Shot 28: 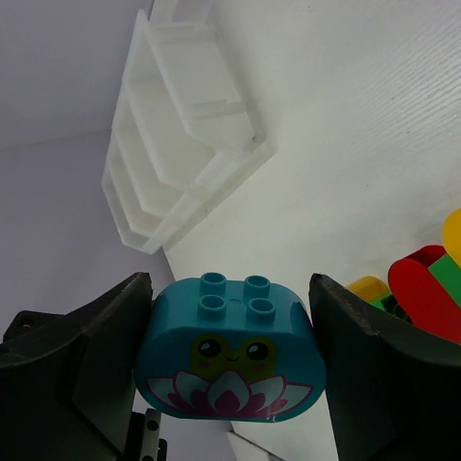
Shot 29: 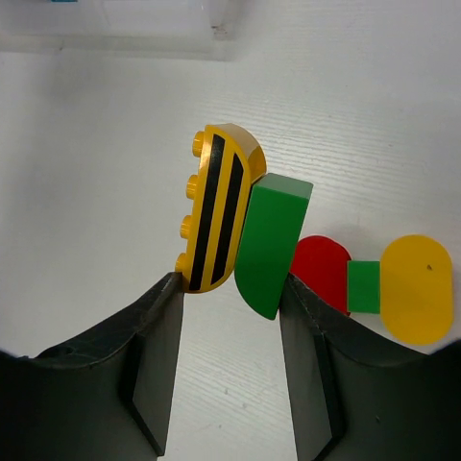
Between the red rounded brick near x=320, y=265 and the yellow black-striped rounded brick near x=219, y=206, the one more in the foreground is the yellow black-striped rounded brick.
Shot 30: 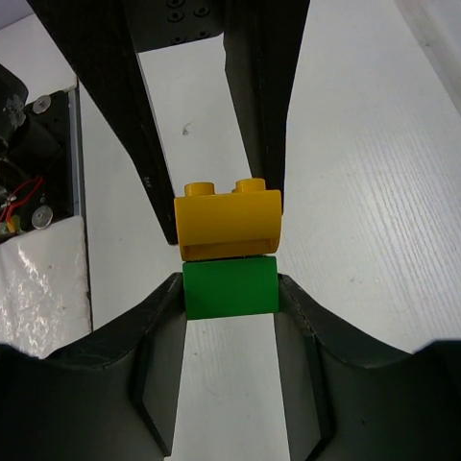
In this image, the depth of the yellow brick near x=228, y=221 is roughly 11.4cm.
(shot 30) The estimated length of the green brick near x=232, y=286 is 3.1cm.
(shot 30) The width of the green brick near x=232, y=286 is 1.9cm.
